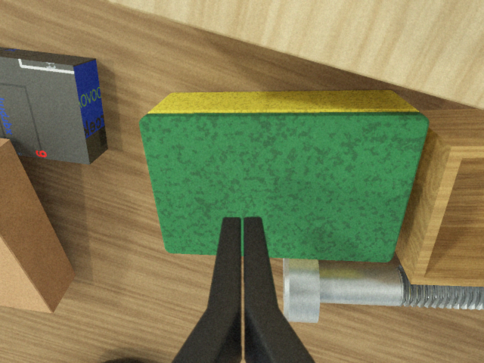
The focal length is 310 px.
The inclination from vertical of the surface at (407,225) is 0°.
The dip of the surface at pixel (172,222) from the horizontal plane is 0°.
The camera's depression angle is 60°.
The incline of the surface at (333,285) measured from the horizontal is 40°.
